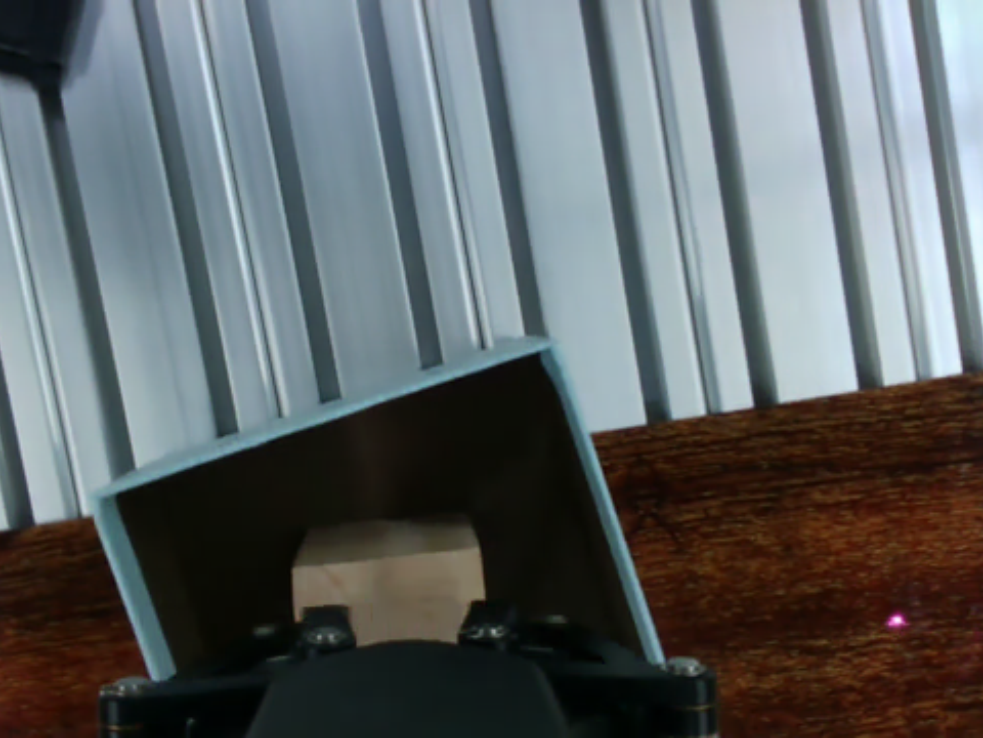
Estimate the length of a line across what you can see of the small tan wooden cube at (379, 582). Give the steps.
Physical size ≈ 5.9 cm
Edge pixels: (293, 587), (483, 577)
Size in pixels = √((483 − 293)² + (587 − 577)²) = 190 px
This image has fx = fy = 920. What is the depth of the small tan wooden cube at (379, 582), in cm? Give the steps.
Distance = focal length × physical size ÷ size in pixels = 920 × 5.9 ÷ 190 = 28.6 cm
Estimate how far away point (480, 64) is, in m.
0.341
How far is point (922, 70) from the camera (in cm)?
34.3
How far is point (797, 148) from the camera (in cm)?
34.3
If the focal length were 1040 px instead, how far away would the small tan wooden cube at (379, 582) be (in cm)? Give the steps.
Distance = focal length × physical size ÷ size in pixels = 1040 × 5.9 ÷ 190 = 32.3 cm
